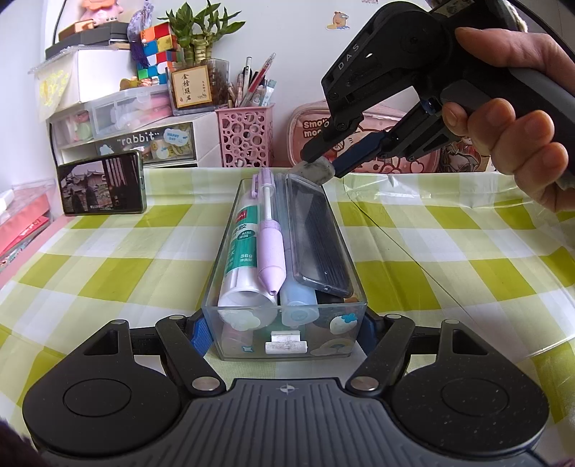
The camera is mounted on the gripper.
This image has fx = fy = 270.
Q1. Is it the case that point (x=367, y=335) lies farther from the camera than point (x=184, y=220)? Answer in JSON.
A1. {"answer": false}

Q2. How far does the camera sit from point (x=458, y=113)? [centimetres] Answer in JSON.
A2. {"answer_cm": 10.8}

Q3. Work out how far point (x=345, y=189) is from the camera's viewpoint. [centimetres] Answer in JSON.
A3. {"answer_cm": 30.8}

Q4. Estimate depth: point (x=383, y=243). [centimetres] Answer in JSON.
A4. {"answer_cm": 22.4}

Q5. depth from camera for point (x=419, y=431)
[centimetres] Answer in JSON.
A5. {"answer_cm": 4.0}

